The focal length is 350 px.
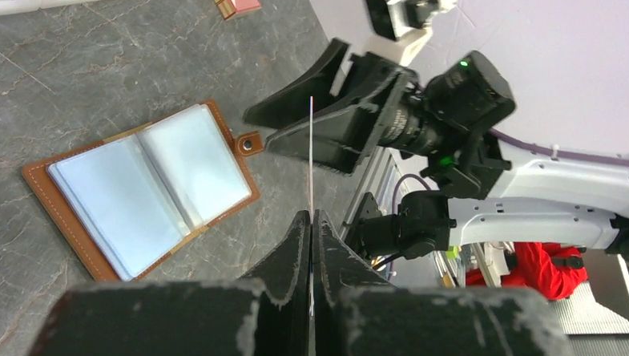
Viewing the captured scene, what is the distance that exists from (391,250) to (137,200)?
1.228ft

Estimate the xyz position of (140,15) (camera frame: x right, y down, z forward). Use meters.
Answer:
(-0.163, -0.152, 0.322)

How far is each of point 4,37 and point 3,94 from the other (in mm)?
41

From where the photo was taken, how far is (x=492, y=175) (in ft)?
1.216

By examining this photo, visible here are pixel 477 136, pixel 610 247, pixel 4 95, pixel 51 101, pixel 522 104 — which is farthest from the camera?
pixel 522 104

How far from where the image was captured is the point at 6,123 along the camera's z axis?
21.6cm

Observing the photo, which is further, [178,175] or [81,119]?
[178,175]

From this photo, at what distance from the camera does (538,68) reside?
2.055 ft

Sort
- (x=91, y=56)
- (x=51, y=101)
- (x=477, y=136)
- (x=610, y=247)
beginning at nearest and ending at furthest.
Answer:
(x=51, y=101) < (x=91, y=56) < (x=477, y=136) < (x=610, y=247)

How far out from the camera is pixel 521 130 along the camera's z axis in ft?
2.274

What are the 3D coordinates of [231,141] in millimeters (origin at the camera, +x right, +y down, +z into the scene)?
(-83, -37, 347)

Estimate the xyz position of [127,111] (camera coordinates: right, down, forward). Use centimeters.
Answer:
(-15.6, -5.5, 28.7)

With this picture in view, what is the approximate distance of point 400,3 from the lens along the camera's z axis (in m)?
0.279

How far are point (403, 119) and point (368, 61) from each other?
62mm

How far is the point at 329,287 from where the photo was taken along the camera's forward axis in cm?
7.1

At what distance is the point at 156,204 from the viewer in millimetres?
282

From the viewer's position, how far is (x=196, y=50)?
1.220ft

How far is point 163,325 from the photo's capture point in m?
0.032

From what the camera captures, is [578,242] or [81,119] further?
[578,242]

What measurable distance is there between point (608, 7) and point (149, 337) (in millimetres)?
767

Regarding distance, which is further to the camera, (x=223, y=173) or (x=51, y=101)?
(x=223, y=173)

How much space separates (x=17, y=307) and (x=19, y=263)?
0.025m

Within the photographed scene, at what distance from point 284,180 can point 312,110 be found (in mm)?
134
